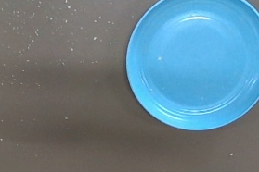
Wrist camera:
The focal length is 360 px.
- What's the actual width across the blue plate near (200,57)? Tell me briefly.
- I'd put it at 0.199m.
